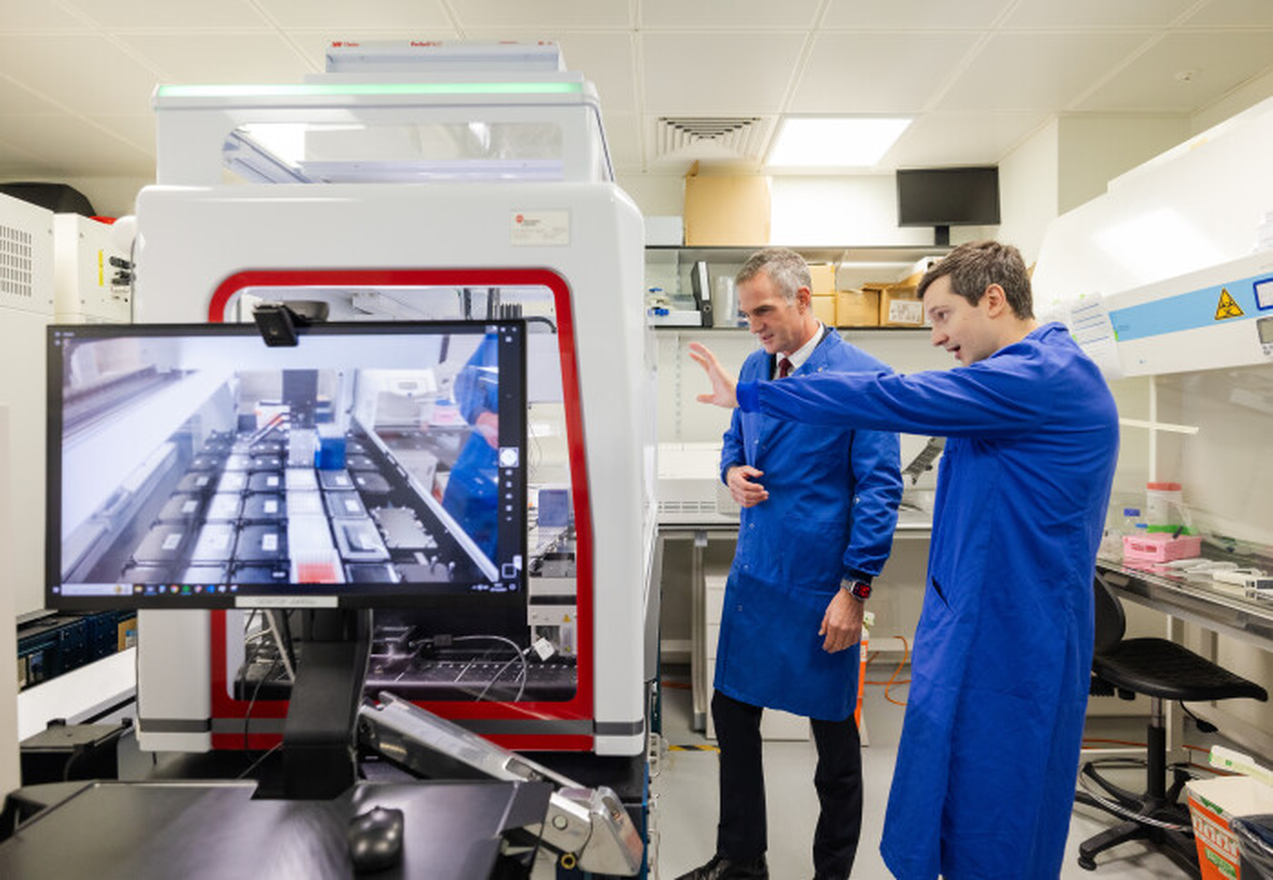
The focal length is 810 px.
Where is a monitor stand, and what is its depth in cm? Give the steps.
Location: (326, 706)
Edge pixels: (310, 799), (344, 610)
Apparent size = sqrt((344 - 310)**2 + (799 - 610)**2) = 192 px
Real size ~ 21.0 cm
Distance = focal length * real size / apparent size = 810 * 21.0 / 192 = 88.6 cm
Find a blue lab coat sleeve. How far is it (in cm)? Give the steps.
Location: (917, 397)
Edge pixels: (739, 400), (1052, 397)
Apparent size = sqrt((1052 - 739)**2 + (400 - 397)**2) = 313 px
Real size ~ 52.2 cm
Distance = focal length * real size / apparent size = 810 * 52.2 / 313 = 135.1 cm
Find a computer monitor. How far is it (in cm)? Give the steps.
Location: (286, 466)
Edge pixels: (50, 470), (522, 462)
Apparent size = sqrt((522 - 50)**2 + (470 - 462)**2) = 472 px
Real size ~ 51.6 cm
Distance = focal length * real size / apparent size = 810 * 51.6 / 472 = 88.6 cm
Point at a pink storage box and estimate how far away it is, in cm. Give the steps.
Location: (1161, 548)
Edge pixels: (1122, 548), (1201, 546)
Apparent size = sqrt((1201 - 1122)**2 + (548 - 546)**2) = 79 px
Real size ~ 21.6 cm
Distance = focal length * real size / apparent size = 810 * 21.6 / 79 = 221.5 cm
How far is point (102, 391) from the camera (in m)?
0.885
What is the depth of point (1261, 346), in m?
1.852
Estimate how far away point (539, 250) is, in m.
1.013
